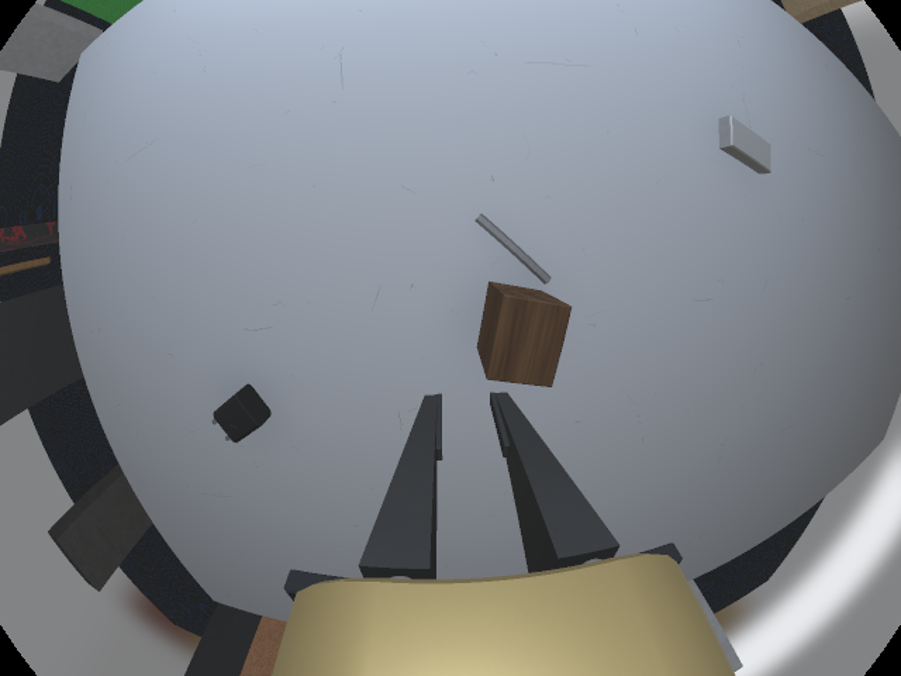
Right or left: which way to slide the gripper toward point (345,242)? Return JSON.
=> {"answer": "left"}
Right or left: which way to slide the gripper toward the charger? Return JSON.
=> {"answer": "left"}
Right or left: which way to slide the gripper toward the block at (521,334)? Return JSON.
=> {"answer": "right"}
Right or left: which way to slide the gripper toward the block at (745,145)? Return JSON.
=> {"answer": "right"}
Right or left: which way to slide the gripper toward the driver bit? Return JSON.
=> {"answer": "right"}
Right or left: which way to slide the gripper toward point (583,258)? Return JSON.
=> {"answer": "right"}
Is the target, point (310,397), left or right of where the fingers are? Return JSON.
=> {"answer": "left"}
